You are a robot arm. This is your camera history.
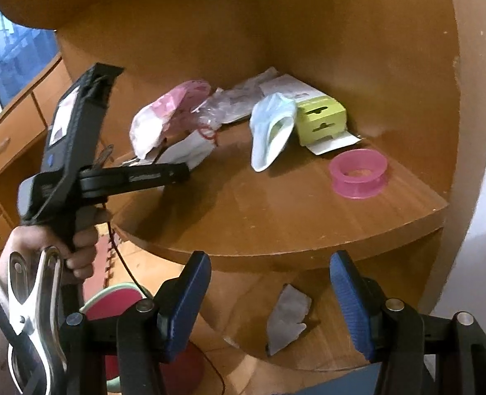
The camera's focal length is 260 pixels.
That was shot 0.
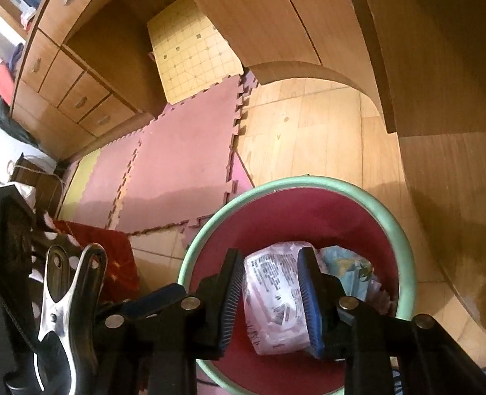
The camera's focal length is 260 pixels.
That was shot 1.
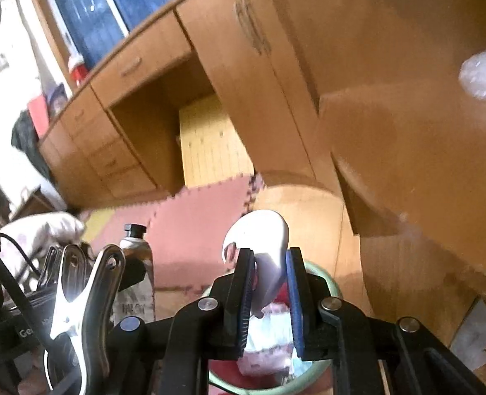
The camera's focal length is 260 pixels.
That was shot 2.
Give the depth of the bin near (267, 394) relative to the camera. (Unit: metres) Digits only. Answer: 0.26
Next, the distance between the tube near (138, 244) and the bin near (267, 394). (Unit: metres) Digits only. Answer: 0.26
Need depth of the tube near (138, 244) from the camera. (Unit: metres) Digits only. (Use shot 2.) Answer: 0.19
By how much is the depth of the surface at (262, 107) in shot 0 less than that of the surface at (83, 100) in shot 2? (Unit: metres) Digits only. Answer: 0.79
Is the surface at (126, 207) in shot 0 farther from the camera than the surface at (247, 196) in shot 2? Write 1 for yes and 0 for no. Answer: 0
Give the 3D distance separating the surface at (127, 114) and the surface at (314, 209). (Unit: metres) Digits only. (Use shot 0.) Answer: 0.43
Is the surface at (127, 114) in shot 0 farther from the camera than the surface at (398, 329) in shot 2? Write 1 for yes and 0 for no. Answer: 1
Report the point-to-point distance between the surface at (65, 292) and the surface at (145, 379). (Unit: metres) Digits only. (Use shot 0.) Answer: 0.17
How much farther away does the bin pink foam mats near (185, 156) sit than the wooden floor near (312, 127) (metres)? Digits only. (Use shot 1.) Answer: 0.22
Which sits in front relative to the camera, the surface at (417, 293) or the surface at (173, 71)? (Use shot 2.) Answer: surface at (417, 293)
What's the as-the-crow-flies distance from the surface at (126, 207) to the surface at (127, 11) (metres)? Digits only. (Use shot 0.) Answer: 0.36
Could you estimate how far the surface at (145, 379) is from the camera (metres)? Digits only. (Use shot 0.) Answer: 0.05
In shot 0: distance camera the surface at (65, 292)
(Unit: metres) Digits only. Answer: 0.17
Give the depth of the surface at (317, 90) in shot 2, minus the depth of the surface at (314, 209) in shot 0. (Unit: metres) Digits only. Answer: 0.16
